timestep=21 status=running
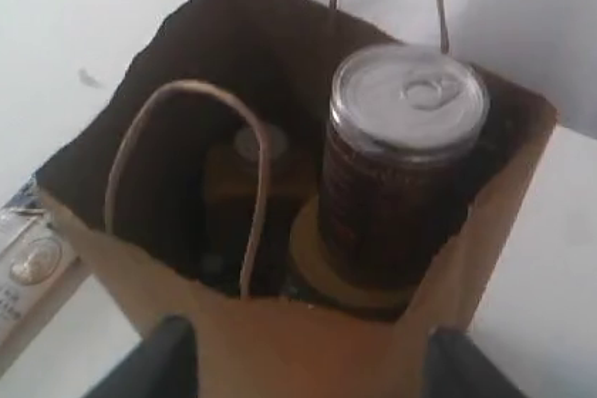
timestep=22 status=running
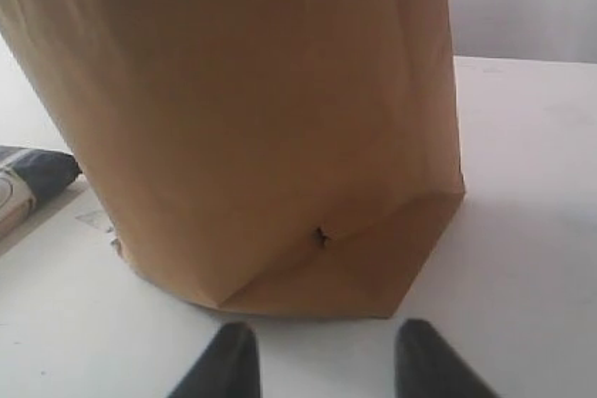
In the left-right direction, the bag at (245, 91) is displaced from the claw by 0.028 m to the left.
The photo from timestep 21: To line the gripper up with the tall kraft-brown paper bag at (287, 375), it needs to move 0.011 m to the left.
